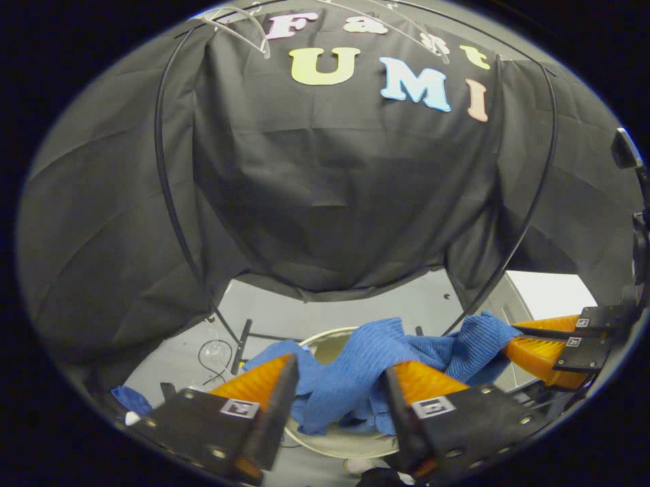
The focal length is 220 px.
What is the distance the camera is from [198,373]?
35.69 inches

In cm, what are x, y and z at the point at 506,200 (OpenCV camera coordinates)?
(101.4, -28.0, 87.9)

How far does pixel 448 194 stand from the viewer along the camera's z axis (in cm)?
96.3

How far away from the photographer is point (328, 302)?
138.1cm

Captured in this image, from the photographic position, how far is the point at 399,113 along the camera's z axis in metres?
0.694

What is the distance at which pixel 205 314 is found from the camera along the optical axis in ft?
4.020

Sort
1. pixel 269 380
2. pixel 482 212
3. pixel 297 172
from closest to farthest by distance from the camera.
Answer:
pixel 269 380, pixel 297 172, pixel 482 212

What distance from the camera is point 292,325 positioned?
1254mm

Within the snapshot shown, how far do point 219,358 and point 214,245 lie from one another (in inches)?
30.54

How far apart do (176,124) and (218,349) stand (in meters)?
1.411

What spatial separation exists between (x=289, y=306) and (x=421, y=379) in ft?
4.439

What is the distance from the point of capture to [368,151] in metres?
0.795

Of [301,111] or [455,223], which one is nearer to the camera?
[301,111]

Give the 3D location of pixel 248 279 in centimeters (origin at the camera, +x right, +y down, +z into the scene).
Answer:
(-49.6, 26.1, 132.8)

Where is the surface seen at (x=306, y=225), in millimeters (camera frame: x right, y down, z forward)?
(-89, -97, 1021)

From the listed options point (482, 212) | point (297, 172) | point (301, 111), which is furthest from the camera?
point (482, 212)

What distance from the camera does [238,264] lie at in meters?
1.223

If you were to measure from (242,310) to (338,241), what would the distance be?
0.829 metres

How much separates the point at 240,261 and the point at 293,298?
0.454 meters

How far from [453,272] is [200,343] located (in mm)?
1798

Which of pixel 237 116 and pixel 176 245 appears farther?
pixel 176 245

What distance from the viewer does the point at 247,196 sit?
902 millimetres
